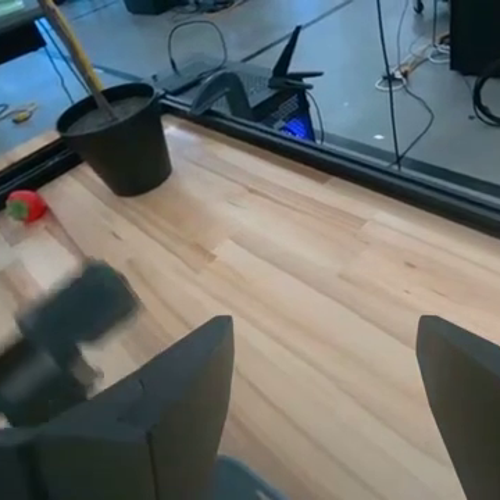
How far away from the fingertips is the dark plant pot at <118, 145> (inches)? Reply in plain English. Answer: It's 17.6 inches.
